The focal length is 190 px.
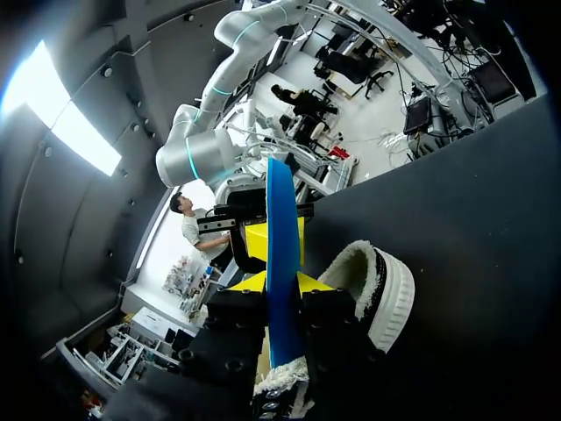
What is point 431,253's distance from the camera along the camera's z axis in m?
0.110

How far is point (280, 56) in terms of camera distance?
192.40 inches

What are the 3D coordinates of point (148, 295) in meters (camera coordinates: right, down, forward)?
(-3.273, 2.183, 3.278)

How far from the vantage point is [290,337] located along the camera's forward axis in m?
0.085

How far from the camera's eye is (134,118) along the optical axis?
2.075 metres

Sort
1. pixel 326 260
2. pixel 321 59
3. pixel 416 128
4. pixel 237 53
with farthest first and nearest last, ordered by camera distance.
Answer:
pixel 321 59 > pixel 416 128 > pixel 237 53 > pixel 326 260

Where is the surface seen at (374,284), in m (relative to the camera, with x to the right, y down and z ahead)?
(0.057, 0.048, 0.096)

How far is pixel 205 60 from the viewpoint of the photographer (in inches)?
99.69

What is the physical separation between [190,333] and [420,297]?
4467mm

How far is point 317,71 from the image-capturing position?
15.617 feet

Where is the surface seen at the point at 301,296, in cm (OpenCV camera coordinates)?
(0.9, 4.2, 7.9)

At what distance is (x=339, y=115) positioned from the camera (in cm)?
347.7

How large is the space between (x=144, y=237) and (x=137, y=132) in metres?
2.451

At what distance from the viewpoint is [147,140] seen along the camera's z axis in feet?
9.122

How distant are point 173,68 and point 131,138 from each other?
54.16 inches

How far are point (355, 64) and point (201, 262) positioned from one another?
493.7 cm

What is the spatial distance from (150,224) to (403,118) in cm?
501.4

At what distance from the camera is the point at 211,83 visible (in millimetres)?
451

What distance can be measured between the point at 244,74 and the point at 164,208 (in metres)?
4.279

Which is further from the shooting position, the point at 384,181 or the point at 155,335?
the point at 155,335

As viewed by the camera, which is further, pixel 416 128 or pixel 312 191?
pixel 312 191

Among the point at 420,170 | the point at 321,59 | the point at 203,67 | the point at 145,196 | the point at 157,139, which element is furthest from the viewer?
the point at 145,196

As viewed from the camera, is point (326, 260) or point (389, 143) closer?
point (326, 260)
